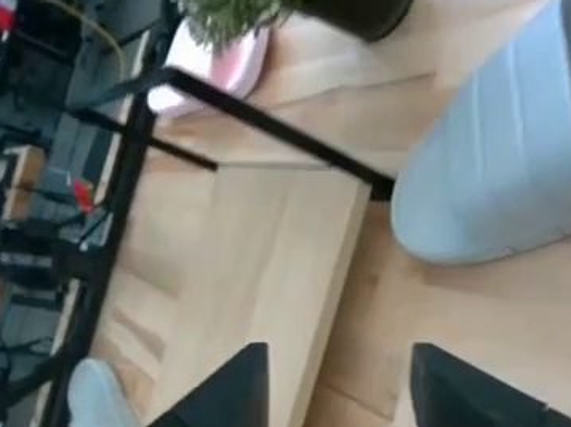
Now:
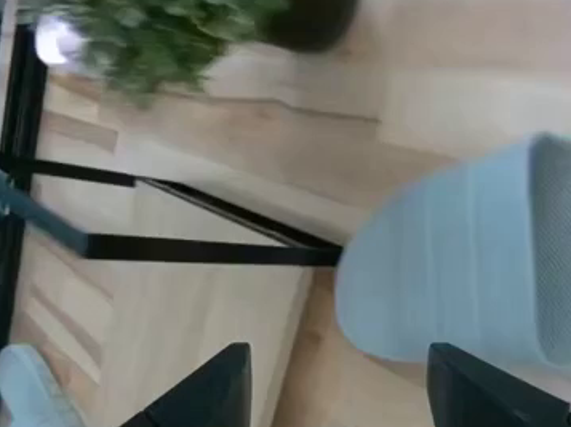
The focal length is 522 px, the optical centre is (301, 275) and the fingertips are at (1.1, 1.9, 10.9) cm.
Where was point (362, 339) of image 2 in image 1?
[417, 243]
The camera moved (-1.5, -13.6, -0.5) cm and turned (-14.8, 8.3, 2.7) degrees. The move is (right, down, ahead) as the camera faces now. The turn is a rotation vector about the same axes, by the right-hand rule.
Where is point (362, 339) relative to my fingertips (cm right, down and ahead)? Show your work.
Same point in image 1: (417, 243)
Lens distortion: small
Corrected for the turn = (417, 243) rotated by (14.8, -8.3, -2.7) degrees = (338, 100)
Shift in y = 100 - 339 = -239 px
Pixels from centre = 100 - 275 = -175 px
Depth = (focal length · move down - pixels from centre · move ahead) / shift = (522 · (-13.6) - (-175) · (-0.5)) / (-239) = (-7099.2 - 87.5) / (-239) = -7186.7 / (-239) = 30.1 cm
Right of the camera = (x - centre x) · depth / focal length = (362 - 301) · 30.1 / 522 = 3.5 cm
Down from the camera = (y - centre y) · depth / focal length = (339 - 275) · 30.1 / 522 = 3.7 cm
Offset = (right, down, depth) - fingertips = (3.5, 3.7, 30.1) - (1.1, 1.9, 10.9) = (2.4, 1.8, 19.2) cm
If I closed now, would that point be between the fingertips? no
